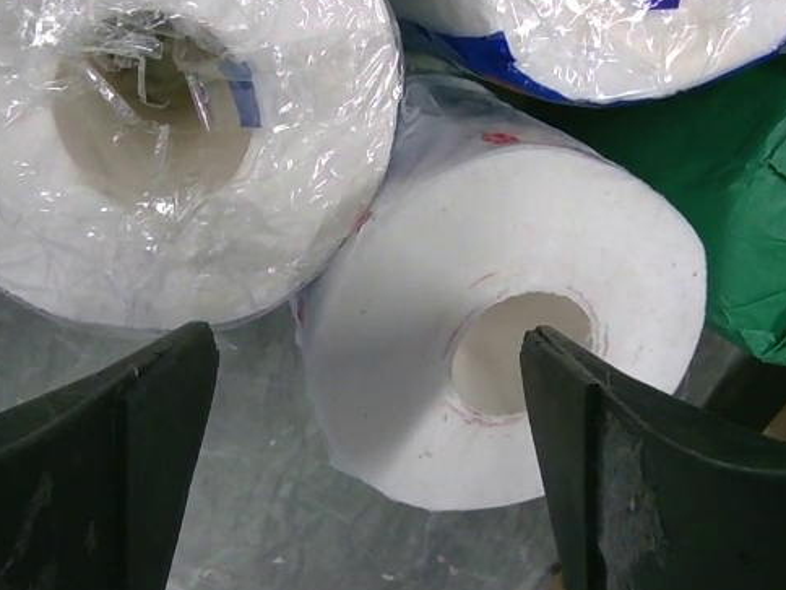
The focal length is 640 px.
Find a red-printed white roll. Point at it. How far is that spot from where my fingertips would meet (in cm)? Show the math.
Where the fingertips would meet: at (379, 331), depth: about 14.9 cm
Red-printed white roll: at (510, 361), depth: about 17.0 cm
Ahead = object depth - fingertip depth = 17.0 - 14.9 = 2.1 cm
Right of the fingertips: about 3.5 cm
Down from the fingertips: about 1.0 cm
Straight-line distance = sqrt(ahead^2 + right^2 + down^2) = sqrt(2.1^2 + 3.5^2 + 1.0^2) = 4.2 cm
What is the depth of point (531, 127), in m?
0.164
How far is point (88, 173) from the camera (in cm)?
13.1
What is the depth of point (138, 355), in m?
0.117
